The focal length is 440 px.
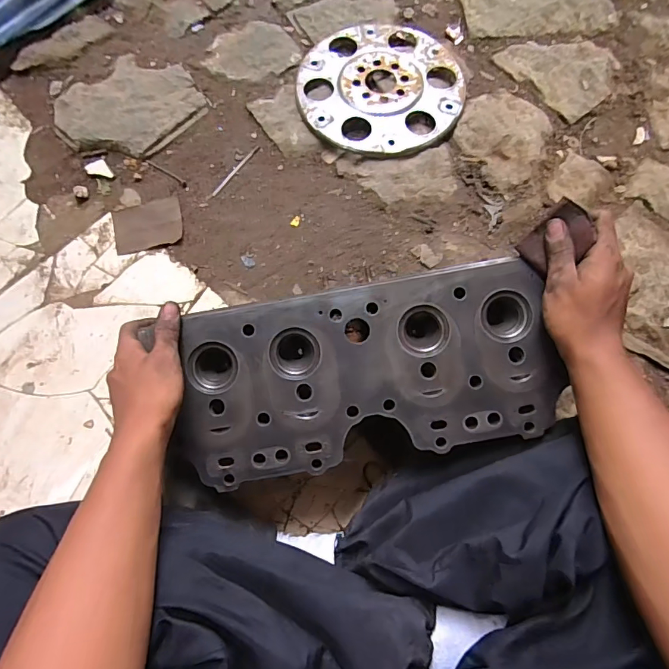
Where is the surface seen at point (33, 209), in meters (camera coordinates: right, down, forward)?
(-0.443, -0.183, 0.651)

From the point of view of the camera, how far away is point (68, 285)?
61.9 centimetres

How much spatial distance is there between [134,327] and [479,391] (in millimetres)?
350

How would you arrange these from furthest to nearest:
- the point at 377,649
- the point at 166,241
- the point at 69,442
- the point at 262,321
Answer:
the point at 166,241, the point at 69,442, the point at 262,321, the point at 377,649

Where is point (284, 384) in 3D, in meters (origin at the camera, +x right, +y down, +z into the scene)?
(-0.049, 0.049, 0.435)

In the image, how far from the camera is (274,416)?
17.17 inches

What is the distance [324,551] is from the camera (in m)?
0.472

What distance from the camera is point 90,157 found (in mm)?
677

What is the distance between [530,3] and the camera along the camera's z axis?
742 mm

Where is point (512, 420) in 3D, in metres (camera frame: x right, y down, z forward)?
(0.174, 0.084, 0.433)

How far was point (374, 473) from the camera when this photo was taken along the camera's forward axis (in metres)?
0.543

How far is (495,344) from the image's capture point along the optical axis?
0.435m

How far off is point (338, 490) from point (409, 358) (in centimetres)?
21.3

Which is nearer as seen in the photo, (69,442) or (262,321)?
(262,321)

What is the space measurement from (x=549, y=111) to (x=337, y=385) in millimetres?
590

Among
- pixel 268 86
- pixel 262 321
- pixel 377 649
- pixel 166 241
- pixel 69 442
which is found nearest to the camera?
pixel 377 649

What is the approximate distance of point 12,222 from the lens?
642 mm

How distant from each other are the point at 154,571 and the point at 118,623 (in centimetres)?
4.6

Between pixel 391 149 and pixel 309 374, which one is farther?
pixel 391 149

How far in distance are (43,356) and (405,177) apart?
0.562 meters

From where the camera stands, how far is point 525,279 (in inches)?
17.05

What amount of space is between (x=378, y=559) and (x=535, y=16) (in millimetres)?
864

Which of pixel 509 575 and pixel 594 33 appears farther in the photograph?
pixel 594 33
